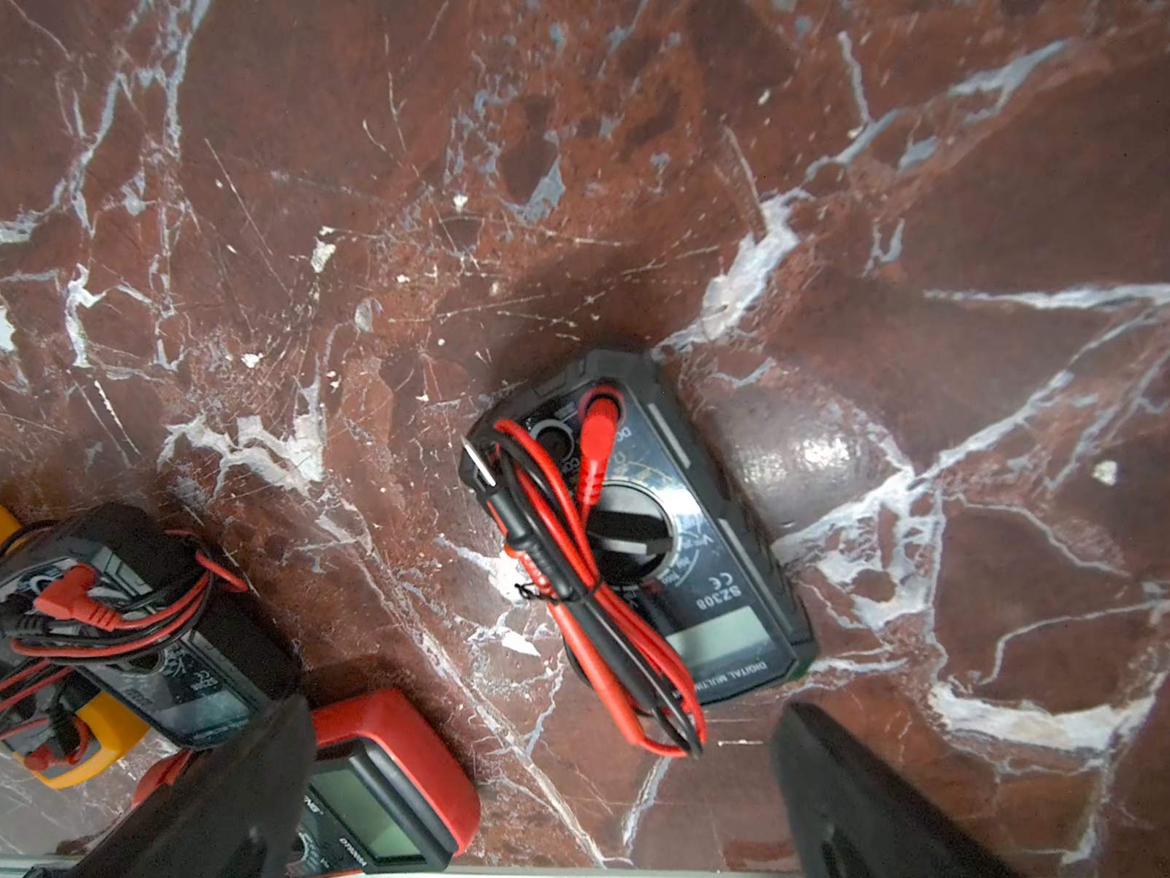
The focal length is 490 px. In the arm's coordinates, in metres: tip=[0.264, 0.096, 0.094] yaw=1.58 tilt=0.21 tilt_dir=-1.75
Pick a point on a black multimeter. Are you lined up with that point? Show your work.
Black multimeter: pixel (642, 541)
Going straight down, the gripper lands at: (574, 580)
Gap right in the picture ≈ 0.017 m
Gap up in the picture ≈ 0.002 m
Picture right, in the arm's axes = (cos(yaw), sin(yaw)) = (cos(1.58), sin(1.58)) = (-0.009, 1.000)
Picture up, in the arm's axes = (-sin(yaw), cos(yaw)) = (-1.000, -0.009)
Move = gap right * picture right + gap up * picture up = 0.017 * (-0.009, 1.000) + 0.002 * (-1.000, -0.009) = (-0.002, 0.017) m
Goal = tip + move = (0.264, 0.096) + (-0.002, 0.017) = (0.262, 0.113) m
Distance to move = sqrt((-0.002)^2 + 0.017^2) = 0.017 m
Lined up (within 0.02 m)? 0.017 < 0.02, so yes
